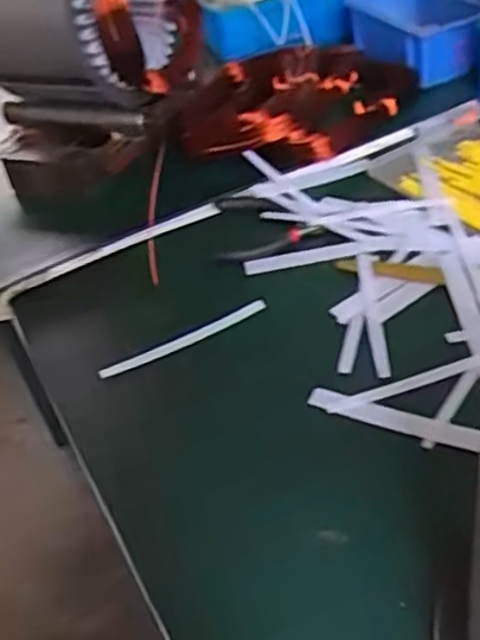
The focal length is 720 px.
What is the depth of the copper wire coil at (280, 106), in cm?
63.4
